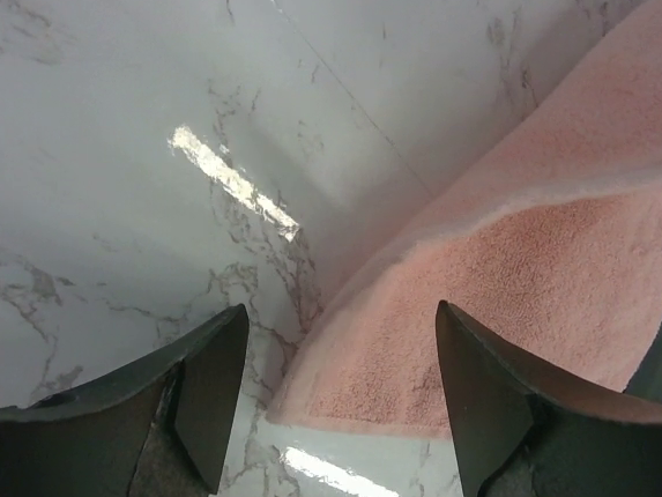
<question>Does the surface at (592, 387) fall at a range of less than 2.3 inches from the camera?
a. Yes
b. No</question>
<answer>b.</answer>
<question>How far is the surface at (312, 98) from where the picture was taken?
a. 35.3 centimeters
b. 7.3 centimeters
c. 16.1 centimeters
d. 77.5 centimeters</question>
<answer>c.</answer>
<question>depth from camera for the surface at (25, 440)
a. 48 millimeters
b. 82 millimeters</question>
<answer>a.</answer>
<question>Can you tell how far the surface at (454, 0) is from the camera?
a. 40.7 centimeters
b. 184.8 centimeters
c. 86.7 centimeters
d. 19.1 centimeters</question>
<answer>d.</answer>
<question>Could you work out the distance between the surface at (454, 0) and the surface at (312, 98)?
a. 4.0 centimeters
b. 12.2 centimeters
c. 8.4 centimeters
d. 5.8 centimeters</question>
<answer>c.</answer>
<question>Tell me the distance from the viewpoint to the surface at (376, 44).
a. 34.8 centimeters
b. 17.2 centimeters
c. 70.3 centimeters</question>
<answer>b.</answer>
